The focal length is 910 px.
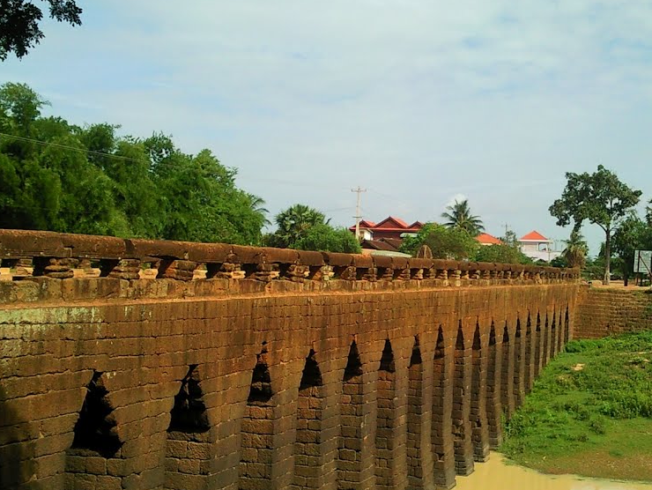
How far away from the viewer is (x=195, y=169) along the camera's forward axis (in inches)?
1530

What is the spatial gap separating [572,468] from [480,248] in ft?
159

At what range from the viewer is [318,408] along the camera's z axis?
11.0 m

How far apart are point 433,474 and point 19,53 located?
10.1m

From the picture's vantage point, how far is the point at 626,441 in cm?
1863

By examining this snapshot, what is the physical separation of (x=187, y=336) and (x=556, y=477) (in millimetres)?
11333

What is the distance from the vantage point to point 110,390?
23.4 feet

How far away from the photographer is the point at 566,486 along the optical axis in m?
16.5

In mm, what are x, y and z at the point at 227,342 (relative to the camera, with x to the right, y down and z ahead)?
(-948, 941, 8815)

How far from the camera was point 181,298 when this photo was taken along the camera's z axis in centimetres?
816

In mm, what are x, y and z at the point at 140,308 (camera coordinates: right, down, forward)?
(-1497, 510, 7404)

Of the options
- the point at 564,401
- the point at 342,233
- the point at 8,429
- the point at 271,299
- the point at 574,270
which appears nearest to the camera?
the point at 8,429

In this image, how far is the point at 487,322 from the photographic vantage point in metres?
18.9

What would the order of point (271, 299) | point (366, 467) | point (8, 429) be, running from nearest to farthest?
1. point (8, 429)
2. point (271, 299)
3. point (366, 467)

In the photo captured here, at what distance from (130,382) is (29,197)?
20122mm

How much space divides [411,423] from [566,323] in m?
20.2

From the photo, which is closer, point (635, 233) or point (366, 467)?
point (366, 467)

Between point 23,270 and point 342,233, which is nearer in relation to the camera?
point 23,270

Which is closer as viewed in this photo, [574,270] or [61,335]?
[61,335]

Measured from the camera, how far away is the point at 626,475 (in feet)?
56.1

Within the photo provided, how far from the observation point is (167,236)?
120ft

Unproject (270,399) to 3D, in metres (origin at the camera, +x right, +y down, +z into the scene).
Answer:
(-0.60, 1.67, 9.84)

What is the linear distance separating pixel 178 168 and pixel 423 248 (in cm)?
2076
